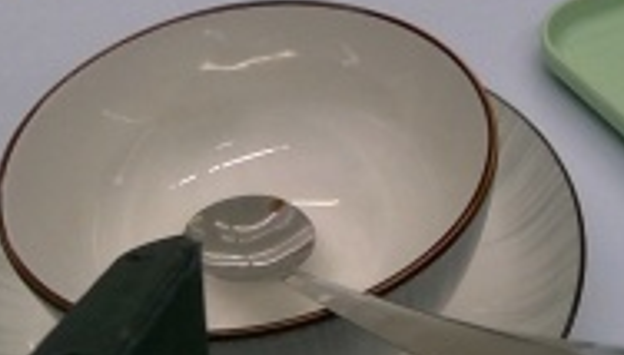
<question>What's the z-distance of the point at x=164, y=94 from the camera? (in cm) Roughly is fine.</question>
<answer>It's 21 cm away.</answer>
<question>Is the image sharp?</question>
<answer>No, the image looks soft and slightly blurry.</answer>
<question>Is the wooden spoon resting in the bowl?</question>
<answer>The spoon in the bowl is metal, not wooden.</answer>
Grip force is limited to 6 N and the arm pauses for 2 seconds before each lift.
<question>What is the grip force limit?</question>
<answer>The grip force limit is 6 N.</answer>
<question>Guess how far the shiny metal spoon at pixel x=393, y=320 is from the lens. (in cm) Roughly is fine.</question>
<answer>Maybe 9 cm.</answer>
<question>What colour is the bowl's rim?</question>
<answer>Dark brown</answer>
